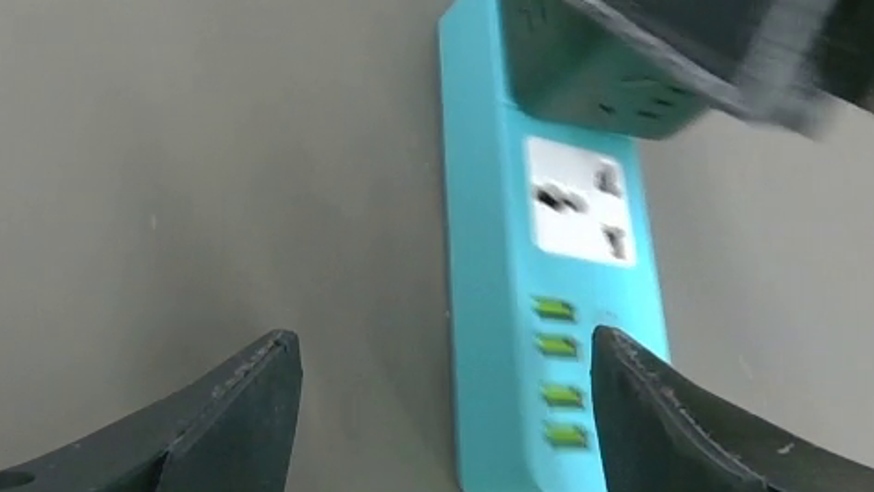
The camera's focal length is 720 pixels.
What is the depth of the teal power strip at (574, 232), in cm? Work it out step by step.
Physical size: about 5.7 cm
Edges: (449, 238), (648, 229)
Size in pixels = sqrt((648 - 449)^2 + (238 - 229)^2) = 199 px
Depth = focal length * physical size / size in pixels = 720 * 5.7 / 199 = 20.6 cm
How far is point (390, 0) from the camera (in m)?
0.23
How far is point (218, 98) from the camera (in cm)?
19.4
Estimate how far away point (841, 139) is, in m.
0.32
